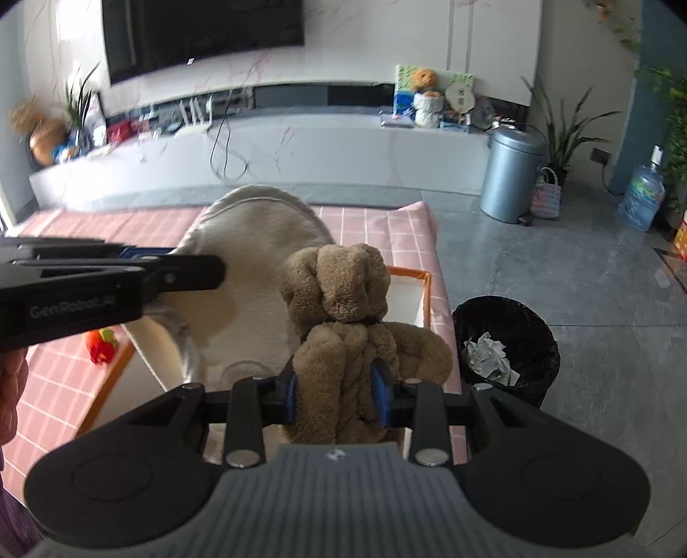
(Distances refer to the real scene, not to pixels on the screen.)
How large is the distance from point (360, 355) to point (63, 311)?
10.9 centimetres

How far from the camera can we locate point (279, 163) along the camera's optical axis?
1481 mm

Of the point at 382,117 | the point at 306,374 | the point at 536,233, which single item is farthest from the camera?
the point at 382,117

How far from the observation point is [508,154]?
113.2 centimetres

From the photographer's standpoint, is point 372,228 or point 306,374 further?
point 372,228

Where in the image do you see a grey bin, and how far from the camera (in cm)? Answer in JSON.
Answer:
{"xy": [510, 176], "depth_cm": 118.5}

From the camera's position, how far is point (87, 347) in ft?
0.997

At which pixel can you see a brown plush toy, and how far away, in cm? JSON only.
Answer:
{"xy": [343, 309], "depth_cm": 13.5}

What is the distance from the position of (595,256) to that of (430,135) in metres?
0.973

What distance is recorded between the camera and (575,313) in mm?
918

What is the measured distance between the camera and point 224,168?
1.507 metres

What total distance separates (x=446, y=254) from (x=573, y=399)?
2.275 feet

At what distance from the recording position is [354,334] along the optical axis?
5.06 inches

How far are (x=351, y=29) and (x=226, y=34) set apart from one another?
2.038 feet

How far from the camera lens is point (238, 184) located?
5.144 feet

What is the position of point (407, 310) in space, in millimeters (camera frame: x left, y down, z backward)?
(-63, 18, -289)

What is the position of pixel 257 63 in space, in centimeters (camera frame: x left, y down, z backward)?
(42.1, -117.8, -133.5)

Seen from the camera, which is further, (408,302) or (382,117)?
(382,117)

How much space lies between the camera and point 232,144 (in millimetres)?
1420
